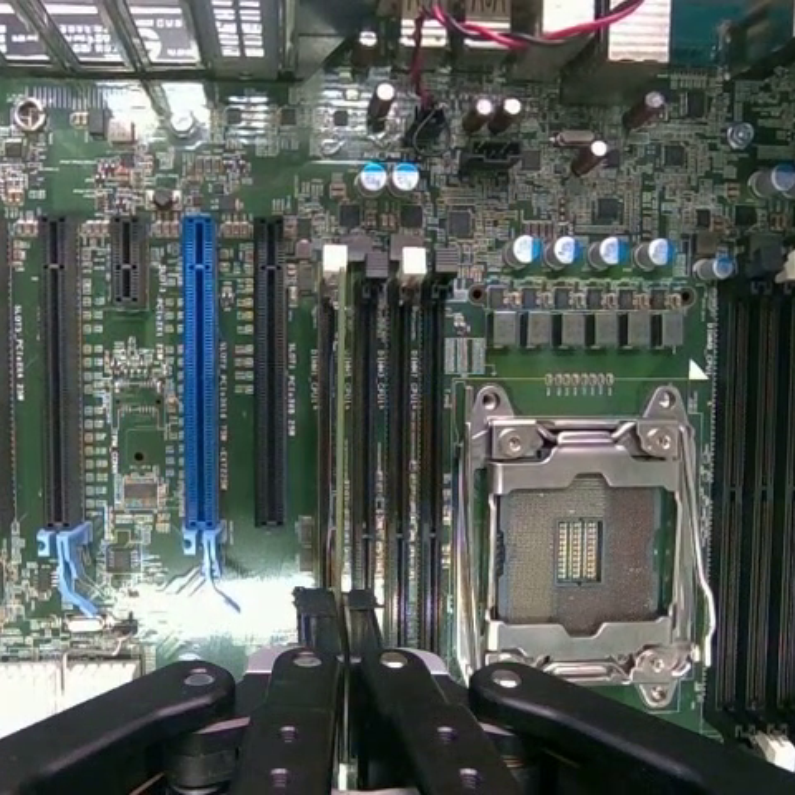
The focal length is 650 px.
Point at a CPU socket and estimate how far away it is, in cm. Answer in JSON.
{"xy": [578, 555], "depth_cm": 20.2}
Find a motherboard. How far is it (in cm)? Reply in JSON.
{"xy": [154, 371], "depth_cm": 19.6}
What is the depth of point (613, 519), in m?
0.202
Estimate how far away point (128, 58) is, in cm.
18.2
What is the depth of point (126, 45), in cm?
17.5
